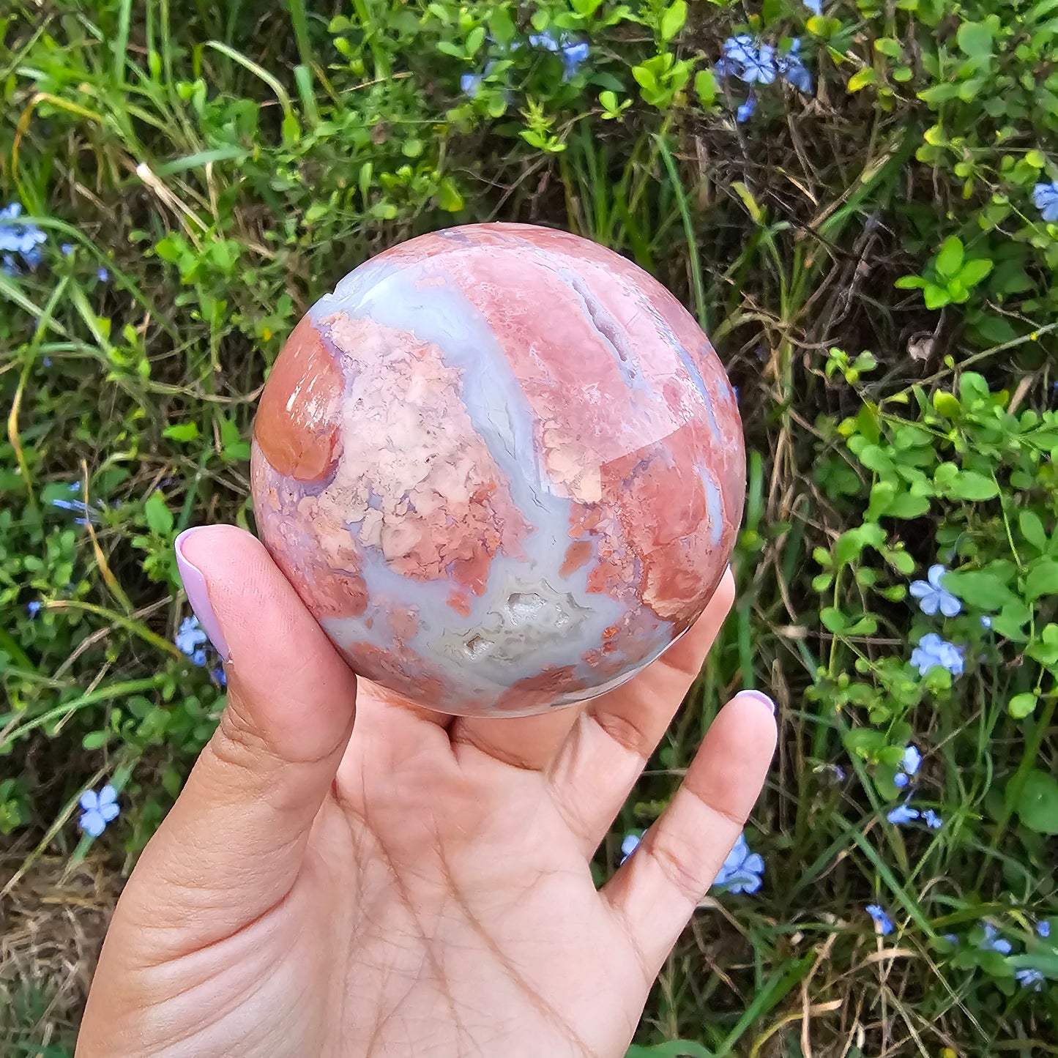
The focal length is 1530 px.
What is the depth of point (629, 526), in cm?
22.1
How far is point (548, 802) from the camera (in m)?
0.30
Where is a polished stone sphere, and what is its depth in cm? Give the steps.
Position in the image: (497, 470)
Endpoints: (320, 301), (679, 635)
Apparent size = √((679 - 320)² + (635 - 301)²) = 490 px
True size ≈ 7.2 cm
Distance from the camera = focal length · true size / apparent size = 1530 · 7.2 / 490 = 22.5 cm
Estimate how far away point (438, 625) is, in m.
0.22
